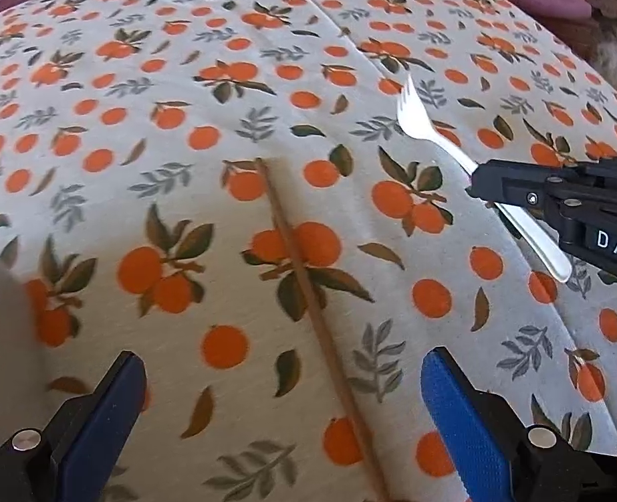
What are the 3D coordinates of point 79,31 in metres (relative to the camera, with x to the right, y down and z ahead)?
(-0.237, -0.231, 0.338)

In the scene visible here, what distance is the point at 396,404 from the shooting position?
0.168 metres

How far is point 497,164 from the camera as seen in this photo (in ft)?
0.611

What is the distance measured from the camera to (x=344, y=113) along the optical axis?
269 millimetres

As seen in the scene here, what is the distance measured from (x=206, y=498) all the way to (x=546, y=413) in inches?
6.31

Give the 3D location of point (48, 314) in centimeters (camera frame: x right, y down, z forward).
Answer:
(-13.1, 3.3, 17.7)

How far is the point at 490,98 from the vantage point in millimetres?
298

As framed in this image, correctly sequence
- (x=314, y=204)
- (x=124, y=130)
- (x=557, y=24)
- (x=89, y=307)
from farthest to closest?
(x=557, y=24), (x=124, y=130), (x=314, y=204), (x=89, y=307)

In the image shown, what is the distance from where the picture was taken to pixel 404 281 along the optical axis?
0.662 ft

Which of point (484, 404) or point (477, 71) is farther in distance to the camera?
point (477, 71)

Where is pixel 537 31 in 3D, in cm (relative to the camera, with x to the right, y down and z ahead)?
(28.9, -26.8, 40.0)

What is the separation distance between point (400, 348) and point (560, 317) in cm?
9.8

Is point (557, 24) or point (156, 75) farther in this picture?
point (557, 24)

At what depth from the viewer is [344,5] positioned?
0.373 m

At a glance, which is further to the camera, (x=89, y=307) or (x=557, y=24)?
(x=557, y=24)

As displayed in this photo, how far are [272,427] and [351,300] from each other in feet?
0.230

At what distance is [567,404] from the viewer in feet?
0.551

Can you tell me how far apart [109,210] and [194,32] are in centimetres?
21.1

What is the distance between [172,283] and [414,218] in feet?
0.439

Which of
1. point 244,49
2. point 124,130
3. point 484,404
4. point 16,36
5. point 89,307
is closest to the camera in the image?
point 484,404

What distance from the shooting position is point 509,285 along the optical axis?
0.204m

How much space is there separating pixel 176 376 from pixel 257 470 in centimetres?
5.4

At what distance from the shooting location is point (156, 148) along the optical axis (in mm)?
242
